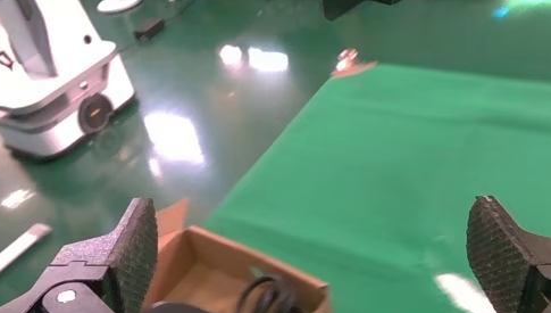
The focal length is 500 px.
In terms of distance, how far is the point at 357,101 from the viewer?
0.748m

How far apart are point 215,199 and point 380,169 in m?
1.328

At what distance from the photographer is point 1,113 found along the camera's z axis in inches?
85.48

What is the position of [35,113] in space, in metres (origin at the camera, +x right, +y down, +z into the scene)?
(-1.027, -0.183, 2.141)

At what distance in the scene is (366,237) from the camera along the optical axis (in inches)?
21.19

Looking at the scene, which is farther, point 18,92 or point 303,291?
point 18,92

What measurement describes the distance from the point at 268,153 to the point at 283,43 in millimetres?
2202

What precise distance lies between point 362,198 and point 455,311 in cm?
17.8

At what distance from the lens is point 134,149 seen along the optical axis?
224.4cm

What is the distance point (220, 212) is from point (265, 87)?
1.910 metres

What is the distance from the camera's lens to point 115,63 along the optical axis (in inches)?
93.13

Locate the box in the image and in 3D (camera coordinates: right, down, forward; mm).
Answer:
(305, 302), at (28, 140, 467)

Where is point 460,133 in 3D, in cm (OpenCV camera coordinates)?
(24.4, -2.9, 64.9)

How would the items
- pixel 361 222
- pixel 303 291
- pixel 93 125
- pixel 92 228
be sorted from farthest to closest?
pixel 93 125 → pixel 92 228 → pixel 361 222 → pixel 303 291

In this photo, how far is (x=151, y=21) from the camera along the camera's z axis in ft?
11.120

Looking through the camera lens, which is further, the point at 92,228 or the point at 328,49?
the point at 328,49

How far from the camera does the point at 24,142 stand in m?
2.235

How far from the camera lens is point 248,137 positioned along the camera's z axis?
7.124 ft
